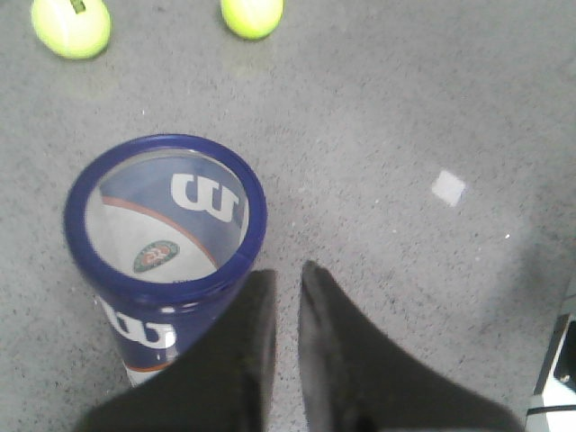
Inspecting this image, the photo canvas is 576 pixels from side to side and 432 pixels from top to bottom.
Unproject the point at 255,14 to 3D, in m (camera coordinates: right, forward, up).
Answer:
(-0.035, 0.460, 0.188)

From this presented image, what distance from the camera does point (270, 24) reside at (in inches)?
18.75

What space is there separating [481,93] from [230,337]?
537mm

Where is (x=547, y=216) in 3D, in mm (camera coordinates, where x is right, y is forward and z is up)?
(275, 472, -22)

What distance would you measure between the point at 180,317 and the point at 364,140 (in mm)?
349

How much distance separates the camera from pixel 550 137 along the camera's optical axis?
0.53 m

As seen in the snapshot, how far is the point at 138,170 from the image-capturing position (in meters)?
0.19

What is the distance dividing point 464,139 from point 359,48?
6.48 inches

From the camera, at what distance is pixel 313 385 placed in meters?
0.10

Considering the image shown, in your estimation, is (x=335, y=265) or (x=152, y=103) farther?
(x=152, y=103)

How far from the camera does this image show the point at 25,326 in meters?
0.33

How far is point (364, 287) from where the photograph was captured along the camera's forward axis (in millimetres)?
397

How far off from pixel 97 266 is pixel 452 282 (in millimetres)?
346

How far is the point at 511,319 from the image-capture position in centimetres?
41.1

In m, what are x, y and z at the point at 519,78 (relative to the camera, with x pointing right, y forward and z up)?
(0.291, 0.561, 0.148)

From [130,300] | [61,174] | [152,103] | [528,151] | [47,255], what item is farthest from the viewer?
[528,151]

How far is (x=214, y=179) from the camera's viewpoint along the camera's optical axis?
19.2cm

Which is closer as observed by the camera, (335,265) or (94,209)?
(94,209)

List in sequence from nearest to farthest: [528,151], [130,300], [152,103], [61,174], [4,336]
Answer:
[130,300]
[4,336]
[61,174]
[152,103]
[528,151]

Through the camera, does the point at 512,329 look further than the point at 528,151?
No

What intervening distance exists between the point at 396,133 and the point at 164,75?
0.26 m

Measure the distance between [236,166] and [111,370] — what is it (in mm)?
229

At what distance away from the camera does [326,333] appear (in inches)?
3.41
